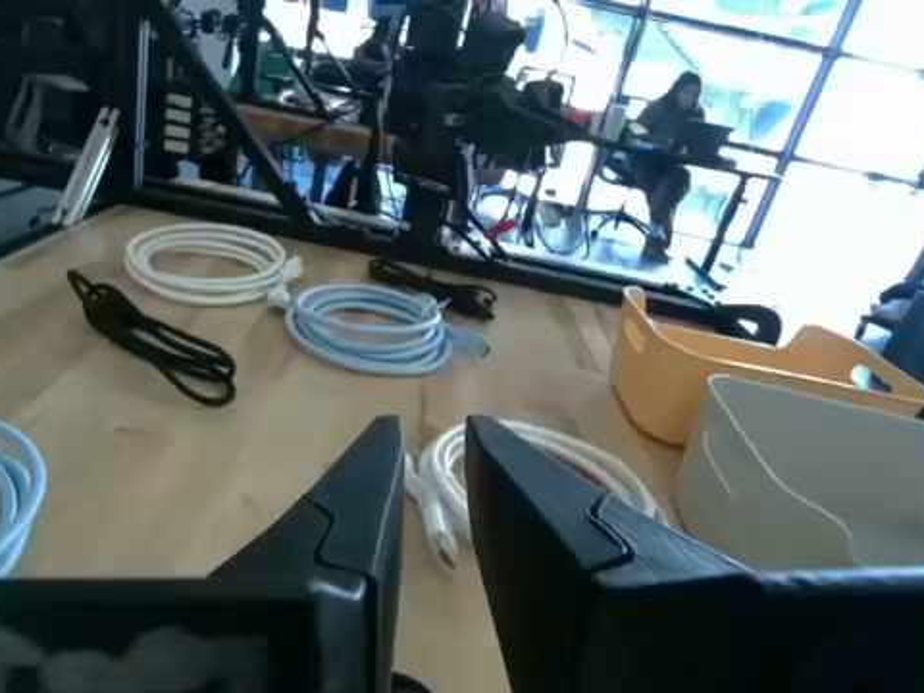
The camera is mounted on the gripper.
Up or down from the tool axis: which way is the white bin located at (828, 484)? Move down.
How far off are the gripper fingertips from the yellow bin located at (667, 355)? 0.377 metres.
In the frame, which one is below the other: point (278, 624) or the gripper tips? In the frame, point (278, 624) is below the gripper tips.
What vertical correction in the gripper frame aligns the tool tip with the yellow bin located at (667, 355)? The gripper should go 0.104 metres down.
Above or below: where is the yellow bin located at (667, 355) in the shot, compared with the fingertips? In the shot, the yellow bin located at (667, 355) is above the fingertips.
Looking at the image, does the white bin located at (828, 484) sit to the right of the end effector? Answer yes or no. Yes
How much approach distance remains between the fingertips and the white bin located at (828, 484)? 0.253 metres more.
